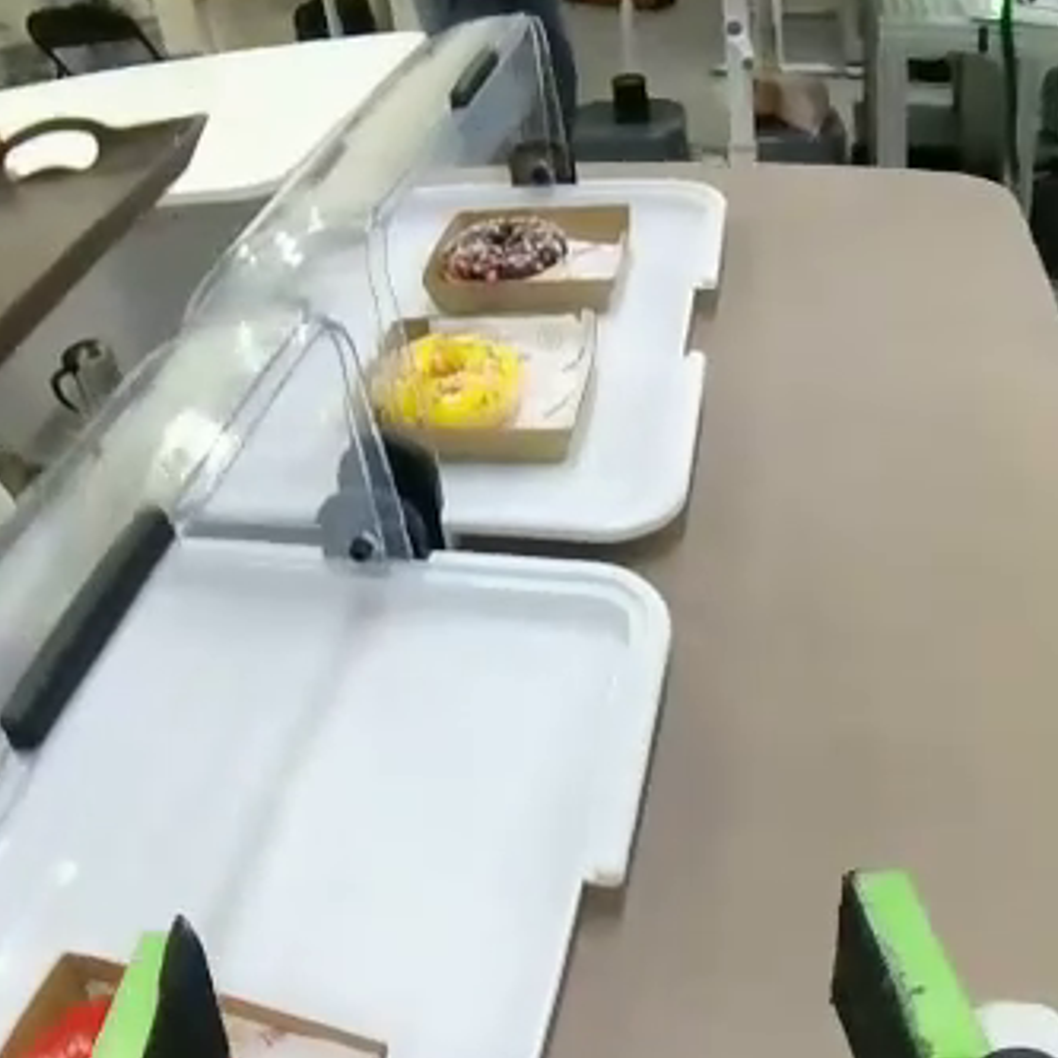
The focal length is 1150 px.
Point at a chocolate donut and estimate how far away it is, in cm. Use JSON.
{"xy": [503, 249], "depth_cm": 81.0}
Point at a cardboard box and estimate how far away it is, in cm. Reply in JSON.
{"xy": [554, 290], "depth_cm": 78.5}
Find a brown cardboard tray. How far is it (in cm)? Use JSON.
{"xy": [532, 440], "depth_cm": 65.6}
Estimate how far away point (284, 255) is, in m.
0.525
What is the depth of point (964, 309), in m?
0.745
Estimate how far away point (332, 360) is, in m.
0.516
